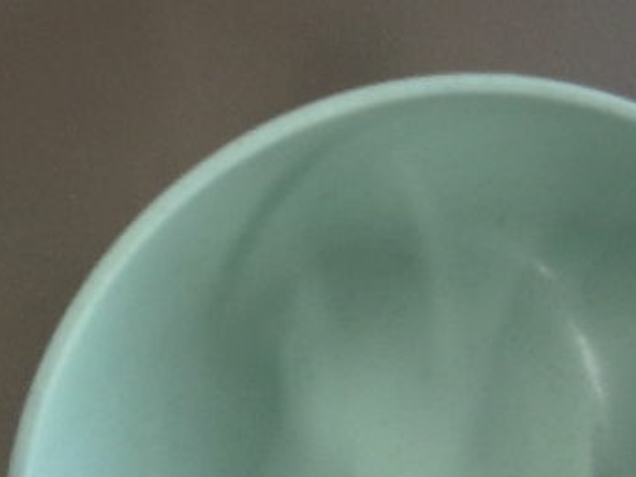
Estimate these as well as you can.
**Need to know if the surface at column 474, row 58 is further from the camera than the surface at column 631, row 190.**
yes

**What's the range from the camera to the surface at column 424, row 227?**
about 168 millimeters

**Guess how far the surface at column 504, row 396 is from the lens.**
about 182 millimeters

**please estimate depth for the surface at column 432, row 258**
about 176 millimeters

